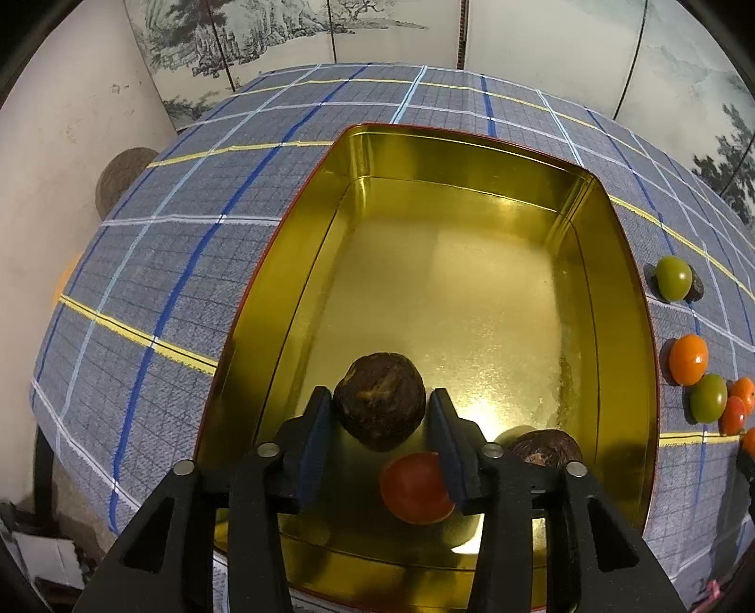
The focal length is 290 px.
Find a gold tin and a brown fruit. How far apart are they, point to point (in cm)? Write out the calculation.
Gold tin: at (627, 330), depth ≈ 10.6 cm
Brown fruit: at (380, 401), depth ≈ 10.5 cm
Difference across the image ≈ 12.8 cm
Depth difference = 10.6 - 10.5 = 0.1 cm
Distance = sqrt(difference across the image^2 + depth difference^2) = sqrt(12.8^2 + 0.1^2) = 12.8 cm
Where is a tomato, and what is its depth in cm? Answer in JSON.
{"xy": [415, 488], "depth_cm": 8.9}
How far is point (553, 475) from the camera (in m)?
0.064
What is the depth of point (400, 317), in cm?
15.1
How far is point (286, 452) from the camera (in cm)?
7.5
